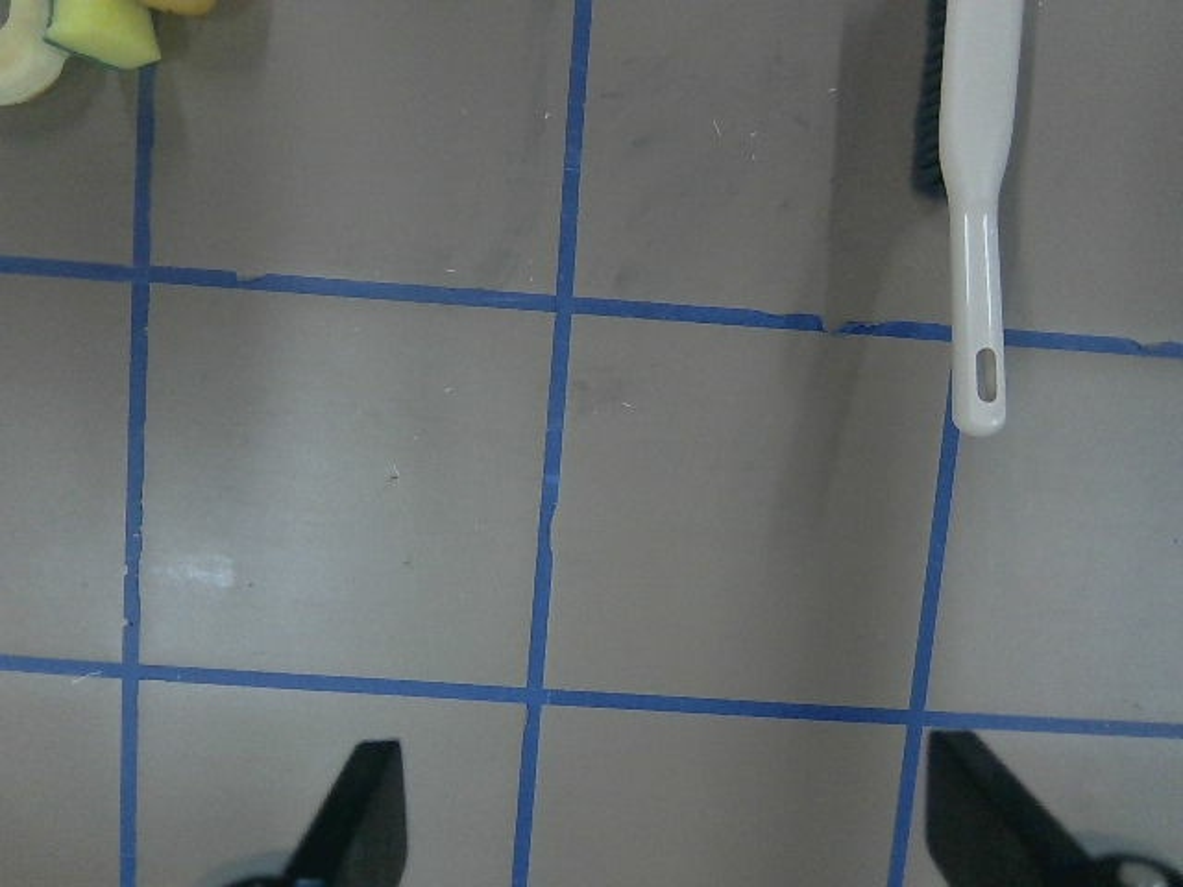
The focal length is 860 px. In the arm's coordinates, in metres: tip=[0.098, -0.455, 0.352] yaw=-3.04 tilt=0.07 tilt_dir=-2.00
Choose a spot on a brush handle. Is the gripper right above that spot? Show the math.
Brush handle: at (980, 222)
Going straight down, the gripper lands at: (599, 518)
Gap right in the image ~ 0.201 m
Gap up in the image ~ 0.158 m
Image right, in the arm's axes = (cos(yaw), sin(yaw)) = (cos(-3.04), sin(-3.04)) = (-0.995, -0.101)
Image up, in the arm's axes = (-sin(yaw), cos(yaw)) = (0.101, -0.995)
Move = gap right * image right + gap up * image up = 0.201 * (-0.995, -0.101) + 0.158 * (0.101, -0.995) = (-0.184, -0.178) m
Target = tip + move = (0.098, -0.455) + (-0.184, -0.178) = (-0.086, -0.633) m
Distance to move = sqrt((-0.184)**2 + (-0.178)**2) = 0.256 m
Lined up (within 0.02 m)? 0.256 >= 0.02, so no
